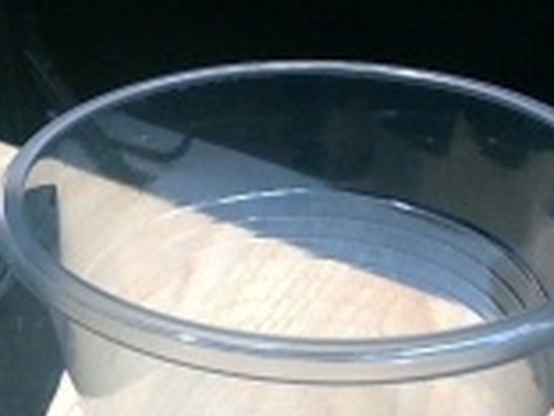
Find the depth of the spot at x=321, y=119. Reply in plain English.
Looking through the camera, the spot at x=321, y=119 is about 12.2 cm away.
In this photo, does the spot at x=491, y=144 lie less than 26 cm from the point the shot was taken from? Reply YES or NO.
YES
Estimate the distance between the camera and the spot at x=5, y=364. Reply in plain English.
The depth of the spot at x=5, y=364 is 7.8 cm.
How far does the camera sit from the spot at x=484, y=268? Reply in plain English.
The range from the camera to the spot at x=484, y=268 is 11.0 cm.
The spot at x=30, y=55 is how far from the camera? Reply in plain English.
By my estimate, the spot at x=30, y=55 is 135.9 cm from the camera.
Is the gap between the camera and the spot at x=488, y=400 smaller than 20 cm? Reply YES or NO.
YES
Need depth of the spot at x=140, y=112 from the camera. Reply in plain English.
Looking through the camera, the spot at x=140, y=112 is about 10.6 cm away.
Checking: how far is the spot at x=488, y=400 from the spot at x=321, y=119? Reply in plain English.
The spot at x=488, y=400 and the spot at x=321, y=119 sit about 6.3 cm from each other.
